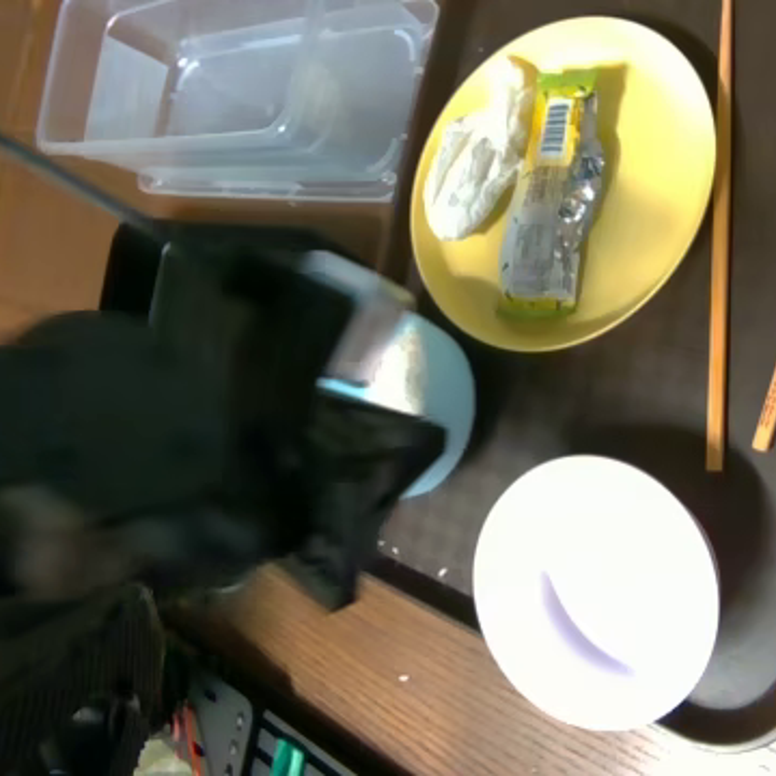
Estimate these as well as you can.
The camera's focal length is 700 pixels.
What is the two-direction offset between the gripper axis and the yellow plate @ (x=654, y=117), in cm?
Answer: 8.1 centimetres to the right / 4.7 centimetres up
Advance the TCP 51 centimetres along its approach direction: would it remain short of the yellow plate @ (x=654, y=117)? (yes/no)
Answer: no
